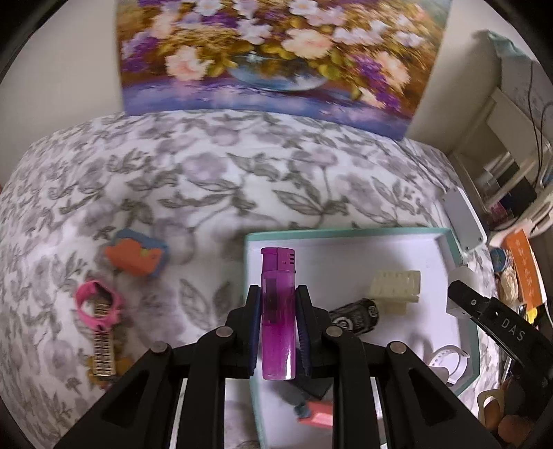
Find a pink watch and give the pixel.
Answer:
(99, 311)

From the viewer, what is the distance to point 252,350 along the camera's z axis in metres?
0.070

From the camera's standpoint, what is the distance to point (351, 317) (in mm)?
165

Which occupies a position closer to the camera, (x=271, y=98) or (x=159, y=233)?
(x=159, y=233)

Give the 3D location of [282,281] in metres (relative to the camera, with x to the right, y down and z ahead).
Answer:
(0.004, 0.024, 0.112)

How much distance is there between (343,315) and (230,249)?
125 mm

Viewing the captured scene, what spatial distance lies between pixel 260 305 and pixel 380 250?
0.600ft

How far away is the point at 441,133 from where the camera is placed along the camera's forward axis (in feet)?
1.284

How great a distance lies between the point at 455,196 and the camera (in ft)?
0.888

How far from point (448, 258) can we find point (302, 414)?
283mm

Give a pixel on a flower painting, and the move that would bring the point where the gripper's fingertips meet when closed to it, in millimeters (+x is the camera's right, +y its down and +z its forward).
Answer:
[277, 59], offset (2, -324, 124)

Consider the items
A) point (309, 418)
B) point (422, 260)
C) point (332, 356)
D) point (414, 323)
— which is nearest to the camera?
point (332, 356)

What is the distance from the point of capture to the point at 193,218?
22.2 cm

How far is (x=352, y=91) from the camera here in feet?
0.964

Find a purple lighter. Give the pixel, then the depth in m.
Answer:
(277, 311), 0.107 m

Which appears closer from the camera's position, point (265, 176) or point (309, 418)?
point (309, 418)

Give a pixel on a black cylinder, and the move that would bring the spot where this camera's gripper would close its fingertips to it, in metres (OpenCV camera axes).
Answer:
[356,316], offset (0.070, 0.034, 0.035)

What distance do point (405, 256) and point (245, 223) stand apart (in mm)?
203

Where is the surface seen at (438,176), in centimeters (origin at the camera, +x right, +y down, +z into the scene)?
(34.5, -13.0, 34.0)

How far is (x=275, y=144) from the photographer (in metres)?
0.292

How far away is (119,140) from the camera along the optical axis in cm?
27.3
